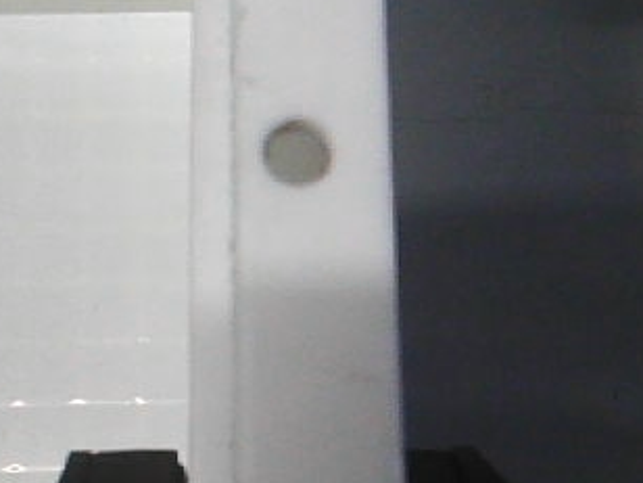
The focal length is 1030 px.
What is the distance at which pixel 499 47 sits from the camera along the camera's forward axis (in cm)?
128.4

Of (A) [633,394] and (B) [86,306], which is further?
(A) [633,394]

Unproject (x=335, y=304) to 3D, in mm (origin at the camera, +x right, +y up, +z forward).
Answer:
(1, -5, 86)

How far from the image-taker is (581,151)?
49.10 inches

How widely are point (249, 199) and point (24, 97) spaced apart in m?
0.260

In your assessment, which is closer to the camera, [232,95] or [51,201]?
[232,95]

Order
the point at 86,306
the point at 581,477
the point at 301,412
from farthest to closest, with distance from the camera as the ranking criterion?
the point at 581,477 → the point at 86,306 → the point at 301,412

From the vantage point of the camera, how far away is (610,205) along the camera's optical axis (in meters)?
1.225

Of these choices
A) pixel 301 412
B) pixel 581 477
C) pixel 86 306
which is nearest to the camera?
pixel 301 412

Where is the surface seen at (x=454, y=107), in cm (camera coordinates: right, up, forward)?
(16.0, 16.2, 126.2)

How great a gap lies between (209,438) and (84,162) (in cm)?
25.0

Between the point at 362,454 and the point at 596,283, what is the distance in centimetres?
115.5

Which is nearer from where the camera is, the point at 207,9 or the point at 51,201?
the point at 207,9

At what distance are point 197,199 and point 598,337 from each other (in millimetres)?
1140

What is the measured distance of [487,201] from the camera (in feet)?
4.031

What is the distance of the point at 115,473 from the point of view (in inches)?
4.11

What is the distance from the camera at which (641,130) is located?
125.6 cm

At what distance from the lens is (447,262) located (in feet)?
3.956

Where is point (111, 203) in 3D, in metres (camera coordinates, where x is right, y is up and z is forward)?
(-0.066, 0.012, 0.321)

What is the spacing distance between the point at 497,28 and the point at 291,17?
1246 millimetres

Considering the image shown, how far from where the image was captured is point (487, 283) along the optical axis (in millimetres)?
1197

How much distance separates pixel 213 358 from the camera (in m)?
0.086
